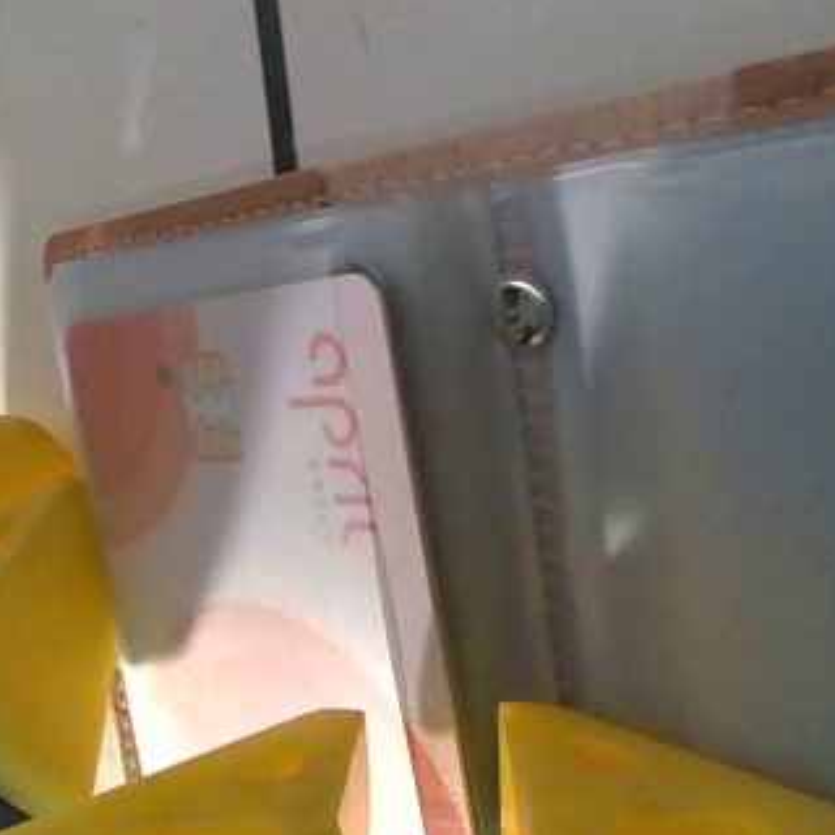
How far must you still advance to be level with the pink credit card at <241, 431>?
~2.4 cm.
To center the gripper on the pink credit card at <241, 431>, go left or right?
Left.
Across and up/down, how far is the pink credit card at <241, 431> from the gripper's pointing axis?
Left by 1.9 cm / up by 2.0 cm.
